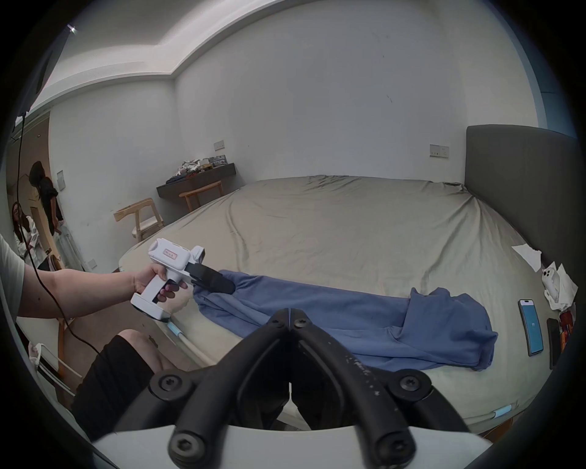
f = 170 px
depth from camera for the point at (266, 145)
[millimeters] Roughly 1537 millimeters from the viewpoint.
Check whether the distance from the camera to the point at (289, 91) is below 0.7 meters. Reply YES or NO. NO
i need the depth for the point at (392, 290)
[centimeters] The point at (392, 290) sits about 33.2 centimeters away.
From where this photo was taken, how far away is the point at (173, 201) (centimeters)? 201.6 centimeters.
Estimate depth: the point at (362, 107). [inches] 40.8 inches, roughly.
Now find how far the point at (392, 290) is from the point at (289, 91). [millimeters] The distance is about 1631 millimeters.
